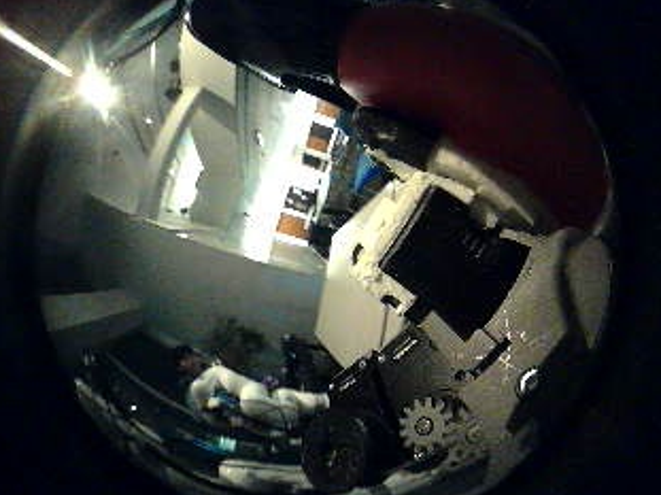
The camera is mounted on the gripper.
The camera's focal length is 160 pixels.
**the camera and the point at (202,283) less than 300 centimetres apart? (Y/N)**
Y

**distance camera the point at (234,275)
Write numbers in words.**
two hundred three centimetres

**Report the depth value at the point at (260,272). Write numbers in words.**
two hundred twelve centimetres

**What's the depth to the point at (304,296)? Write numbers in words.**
two hundred twenty-five centimetres

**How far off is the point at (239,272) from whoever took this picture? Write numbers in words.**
two hundred five centimetres

